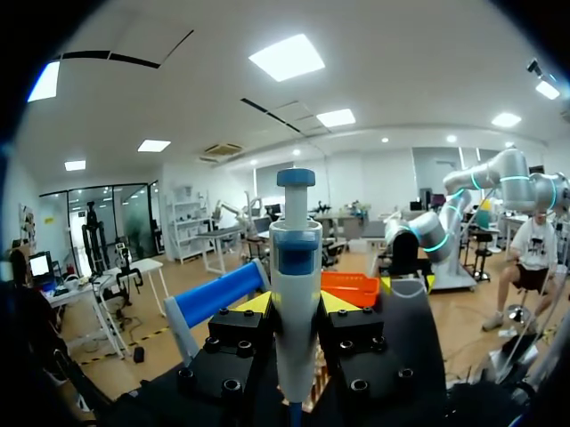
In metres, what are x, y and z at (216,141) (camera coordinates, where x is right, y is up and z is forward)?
(-1.635, 1.715, 3.513)

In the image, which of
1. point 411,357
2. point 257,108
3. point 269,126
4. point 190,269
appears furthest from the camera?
point 190,269

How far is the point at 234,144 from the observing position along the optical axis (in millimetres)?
3894

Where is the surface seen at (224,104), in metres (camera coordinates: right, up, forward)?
(-0.954, 1.633, 2.113)

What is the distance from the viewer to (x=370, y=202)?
5.042 metres

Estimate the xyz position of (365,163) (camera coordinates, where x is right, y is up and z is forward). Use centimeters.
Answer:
(204.5, 170.6, 496.8)

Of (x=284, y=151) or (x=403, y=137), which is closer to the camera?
(x=403, y=137)

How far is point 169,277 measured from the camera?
3063 mm

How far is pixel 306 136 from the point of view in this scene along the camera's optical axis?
154.71 inches

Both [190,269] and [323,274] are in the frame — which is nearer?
[323,274]

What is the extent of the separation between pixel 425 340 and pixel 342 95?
110.11 inches

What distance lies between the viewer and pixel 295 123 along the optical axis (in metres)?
3.123

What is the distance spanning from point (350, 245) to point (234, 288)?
3878 millimetres

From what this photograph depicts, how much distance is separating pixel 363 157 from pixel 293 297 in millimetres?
5620

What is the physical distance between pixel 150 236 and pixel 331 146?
19.595 ft

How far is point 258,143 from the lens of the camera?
4.146m

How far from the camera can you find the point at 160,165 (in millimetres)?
3999

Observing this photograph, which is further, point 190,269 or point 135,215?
point 135,215

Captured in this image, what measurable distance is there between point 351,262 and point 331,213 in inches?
68.19

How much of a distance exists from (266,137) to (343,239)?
9.212 feet

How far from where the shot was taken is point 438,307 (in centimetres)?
143.0

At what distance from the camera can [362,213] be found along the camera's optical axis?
159.44 inches

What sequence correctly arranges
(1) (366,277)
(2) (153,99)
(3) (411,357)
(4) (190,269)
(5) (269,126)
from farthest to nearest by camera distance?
(4) (190,269)
(5) (269,126)
(2) (153,99)
(1) (366,277)
(3) (411,357)
